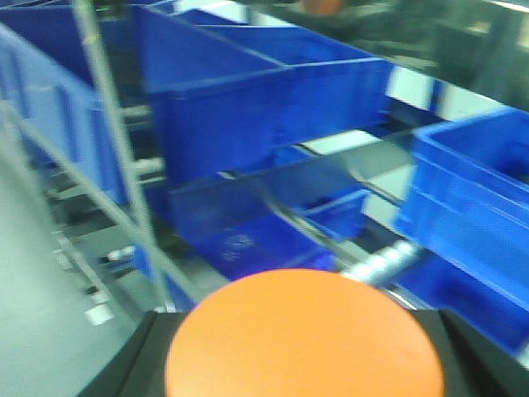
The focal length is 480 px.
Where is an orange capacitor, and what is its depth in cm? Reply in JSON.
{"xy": [305, 368], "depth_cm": 8.1}
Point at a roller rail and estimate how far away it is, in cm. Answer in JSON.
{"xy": [386, 261], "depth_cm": 72.0}
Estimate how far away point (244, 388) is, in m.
0.079
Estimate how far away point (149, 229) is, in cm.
68.4
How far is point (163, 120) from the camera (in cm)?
69.0
